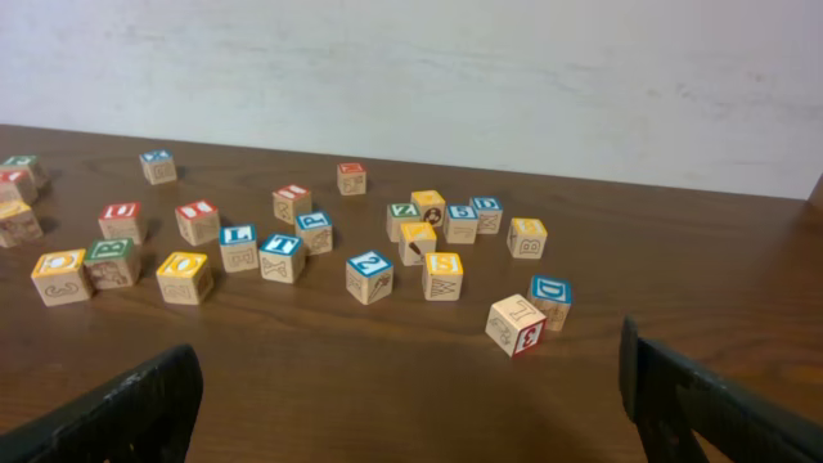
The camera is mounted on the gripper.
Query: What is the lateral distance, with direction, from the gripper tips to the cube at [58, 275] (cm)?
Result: 26.5cm left.
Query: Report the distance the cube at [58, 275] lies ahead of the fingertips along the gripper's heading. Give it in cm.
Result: About 19.5cm.
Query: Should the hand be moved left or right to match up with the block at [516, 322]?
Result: Right.
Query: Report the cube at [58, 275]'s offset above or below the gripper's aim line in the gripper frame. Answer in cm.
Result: 9.0cm down.
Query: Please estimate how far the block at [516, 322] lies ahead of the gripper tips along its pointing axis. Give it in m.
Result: About 0.173m.
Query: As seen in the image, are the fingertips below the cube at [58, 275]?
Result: Yes.
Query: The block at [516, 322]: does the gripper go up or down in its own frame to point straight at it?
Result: Down.
